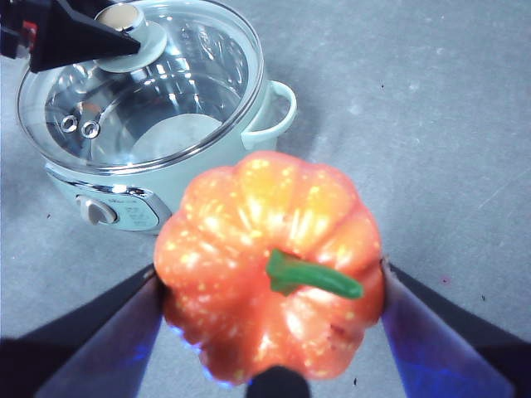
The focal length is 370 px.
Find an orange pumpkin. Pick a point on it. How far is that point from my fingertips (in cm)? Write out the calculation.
Where the fingertips would meet: pixel (271, 269), depth ≈ 13.4 cm
Orange pumpkin: pixel (250, 208), depth ≈ 10.3 cm
Forward = object depth - fingertip depth = 10.3 - 13.4 = -3.1 cm
Right of the fingertips ≈ -0.6 cm
Down from the fingertips ≈ -2.3 cm
Straight-line distance = sqrt(forward^2 + right^2 + down^2) = sqrt((-3.1)^2 + (-0.6)^2 + (-2.3)^2) = 3.9 cm
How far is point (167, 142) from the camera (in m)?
0.463
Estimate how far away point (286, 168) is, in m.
0.113
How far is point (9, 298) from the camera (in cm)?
40.7
